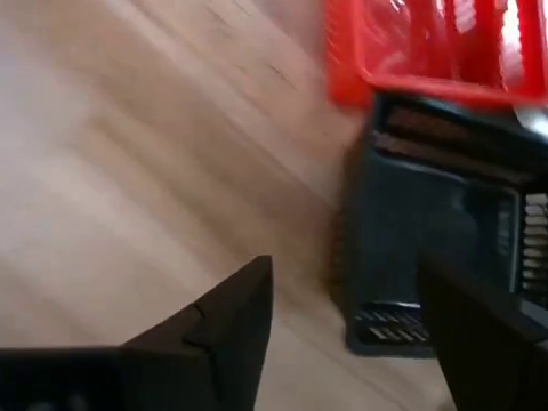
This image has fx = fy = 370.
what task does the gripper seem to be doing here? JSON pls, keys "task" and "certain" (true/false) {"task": "possibly reaching for or moving over a plastic basket", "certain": false}
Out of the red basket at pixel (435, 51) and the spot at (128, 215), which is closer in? The spot at (128, 215).
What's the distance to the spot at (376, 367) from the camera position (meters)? 0.199 meters.
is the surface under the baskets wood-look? Yes, it has a light wood-grain look.
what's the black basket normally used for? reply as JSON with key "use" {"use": "holding or organizing small items"}
